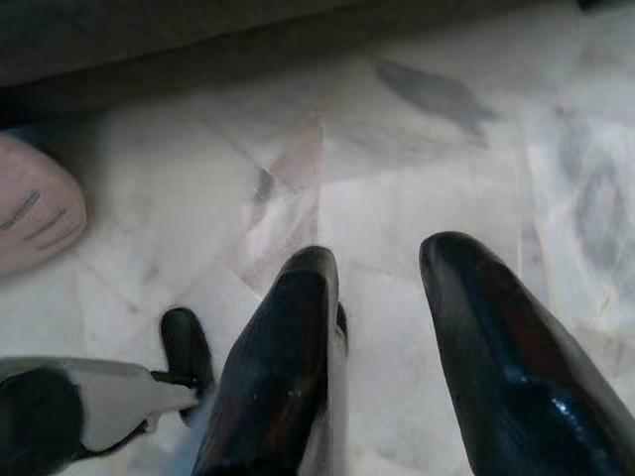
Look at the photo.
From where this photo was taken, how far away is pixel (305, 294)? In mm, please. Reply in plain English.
It's about 68 mm away.
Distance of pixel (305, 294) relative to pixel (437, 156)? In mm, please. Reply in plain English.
roughly 619 mm
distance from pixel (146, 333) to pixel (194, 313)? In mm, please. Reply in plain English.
approx 91 mm
